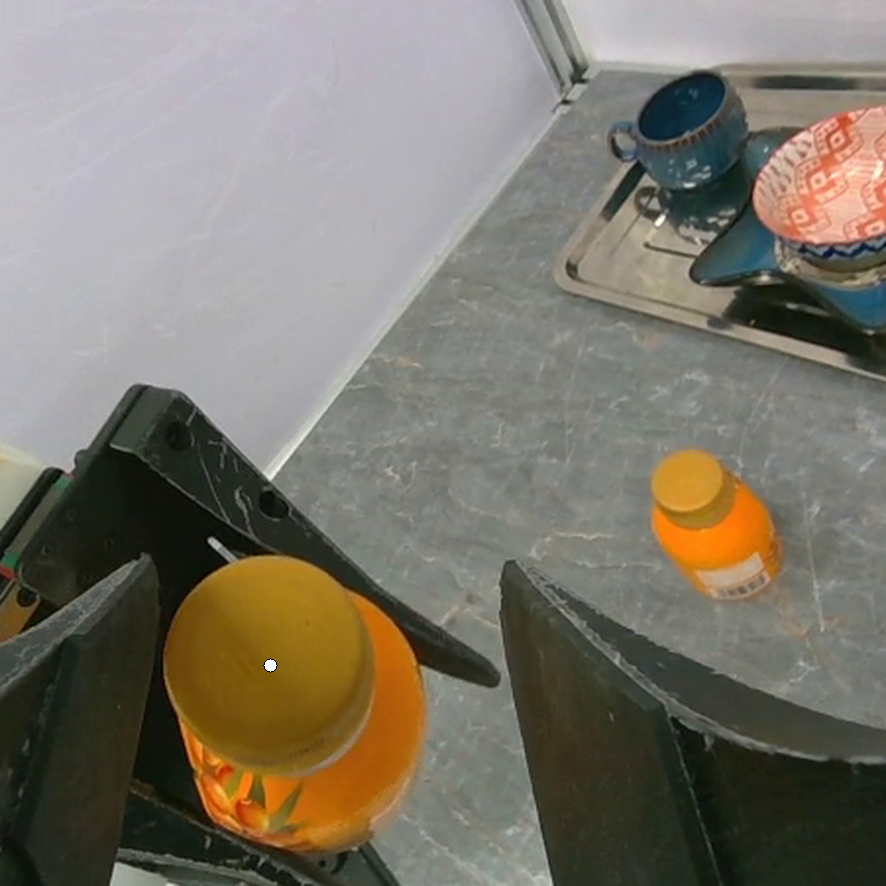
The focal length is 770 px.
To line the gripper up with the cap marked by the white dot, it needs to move 1 centimetre to the left.
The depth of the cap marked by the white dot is 15 centimetres.
